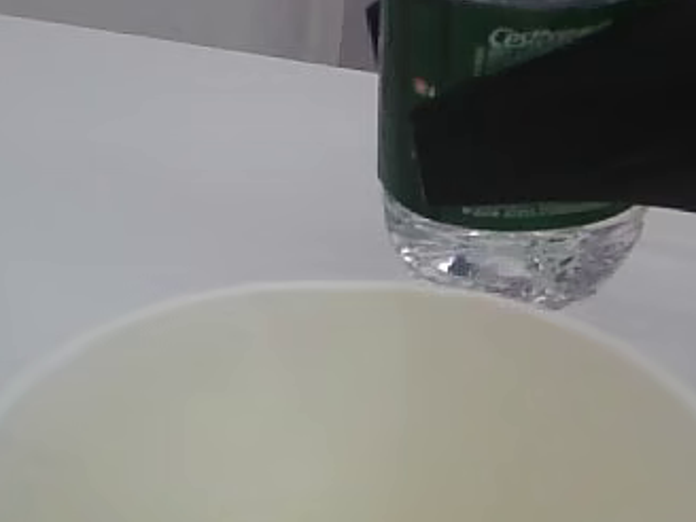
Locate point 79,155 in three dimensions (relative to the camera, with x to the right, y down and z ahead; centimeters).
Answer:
(-12.0, -4.7, 46.4)

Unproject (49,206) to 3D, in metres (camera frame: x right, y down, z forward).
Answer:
(-0.121, -0.022, 0.421)

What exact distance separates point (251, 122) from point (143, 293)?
0.545 ft

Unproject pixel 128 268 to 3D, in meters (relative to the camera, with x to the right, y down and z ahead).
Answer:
(-0.081, 0.003, 0.383)

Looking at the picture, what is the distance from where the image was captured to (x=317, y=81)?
22.28 inches

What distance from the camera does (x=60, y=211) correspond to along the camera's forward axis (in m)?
0.418

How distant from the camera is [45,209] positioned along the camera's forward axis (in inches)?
16.48

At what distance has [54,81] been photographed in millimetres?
540

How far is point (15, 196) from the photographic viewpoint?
0.426m

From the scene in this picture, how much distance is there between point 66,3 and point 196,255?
517mm

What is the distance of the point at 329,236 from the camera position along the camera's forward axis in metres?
0.416

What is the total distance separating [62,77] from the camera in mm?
547

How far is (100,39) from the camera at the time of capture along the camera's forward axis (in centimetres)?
60.0

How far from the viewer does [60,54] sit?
575 millimetres
